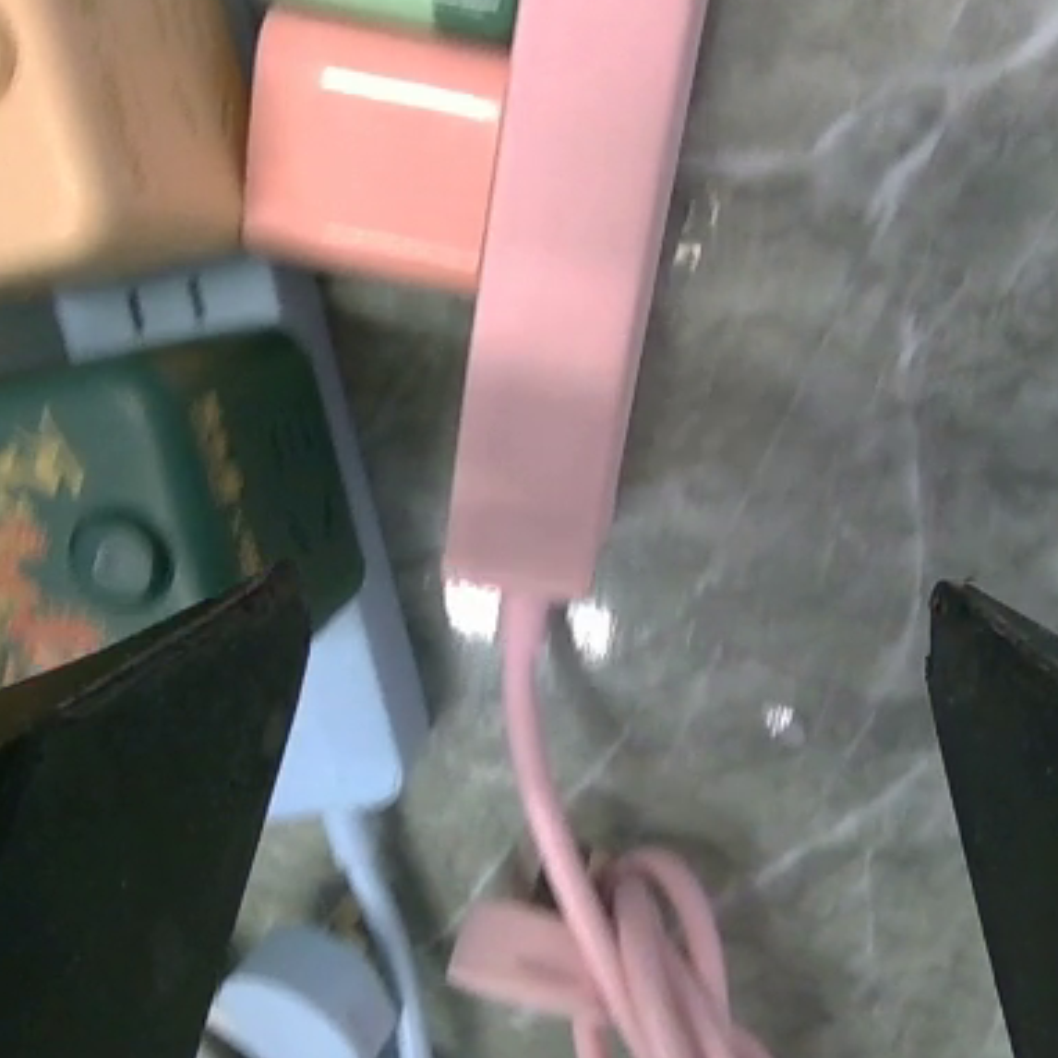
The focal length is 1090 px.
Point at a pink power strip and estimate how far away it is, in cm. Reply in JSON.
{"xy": [607, 189], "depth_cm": 17.6}
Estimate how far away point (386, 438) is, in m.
0.237
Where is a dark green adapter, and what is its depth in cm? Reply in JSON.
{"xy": [81, 508], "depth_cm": 15.3}
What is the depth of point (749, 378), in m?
0.229
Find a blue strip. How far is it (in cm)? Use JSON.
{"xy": [344, 688], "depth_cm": 22.1}
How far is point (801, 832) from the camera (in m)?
0.251
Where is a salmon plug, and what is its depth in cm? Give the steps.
Pixel: (372, 148)
Edge pixels: (251, 128), (491, 171)
Apparent size = sqrt((491 - 251)^2 + (171 - 128)^2) = 244 px
Real size: about 4.1 cm
Distance = focal length * real size / apparent size = 1090 * 4.1 / 244 = 18.3 cm
